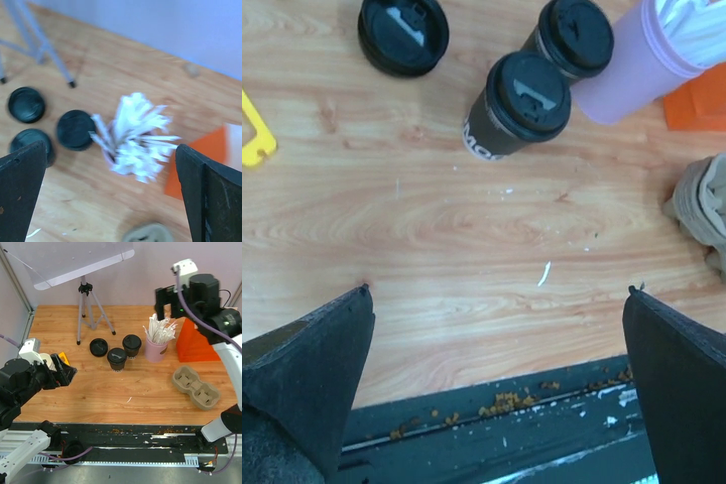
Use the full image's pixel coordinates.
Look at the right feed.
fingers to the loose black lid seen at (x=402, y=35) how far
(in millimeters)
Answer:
398
